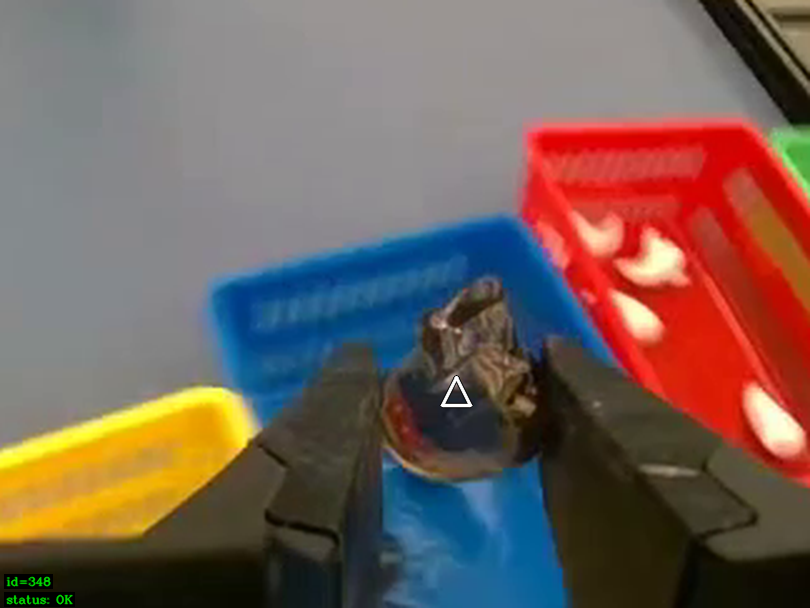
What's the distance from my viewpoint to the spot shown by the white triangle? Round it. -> 10 cm.
